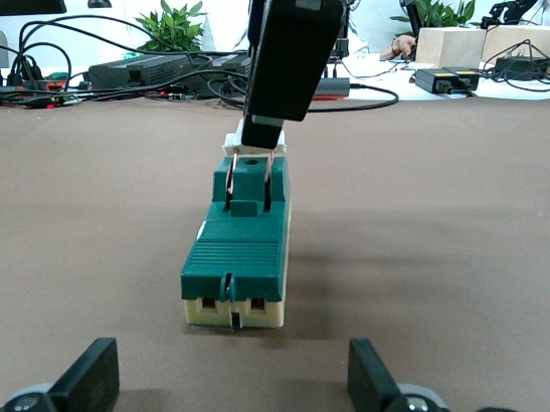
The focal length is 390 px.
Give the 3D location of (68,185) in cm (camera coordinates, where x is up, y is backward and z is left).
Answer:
(1.8, -33.1, 17.8)

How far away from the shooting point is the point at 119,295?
194mm

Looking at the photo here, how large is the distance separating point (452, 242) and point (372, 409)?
14.4cm

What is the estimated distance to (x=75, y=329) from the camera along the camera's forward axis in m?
0.172

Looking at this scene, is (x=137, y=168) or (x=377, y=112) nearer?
(x=137, y=168)

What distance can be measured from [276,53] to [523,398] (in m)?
0.161

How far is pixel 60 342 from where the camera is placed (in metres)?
0.165

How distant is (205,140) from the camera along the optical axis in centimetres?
44.7

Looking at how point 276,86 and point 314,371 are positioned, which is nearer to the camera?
point 314,371

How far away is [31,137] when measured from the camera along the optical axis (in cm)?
48.2

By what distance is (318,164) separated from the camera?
1.192ft

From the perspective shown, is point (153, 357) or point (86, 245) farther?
point (86, 245)

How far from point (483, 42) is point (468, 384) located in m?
0.979

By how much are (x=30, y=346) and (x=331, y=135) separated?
14.29 inches

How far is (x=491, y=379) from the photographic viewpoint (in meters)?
0.144

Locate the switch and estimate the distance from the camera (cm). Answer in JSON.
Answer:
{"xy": [239, 258], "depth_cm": 17.2}

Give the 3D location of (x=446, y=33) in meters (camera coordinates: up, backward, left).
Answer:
(0.394, -0.905, -0.392)

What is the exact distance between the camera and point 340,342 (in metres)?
0.162
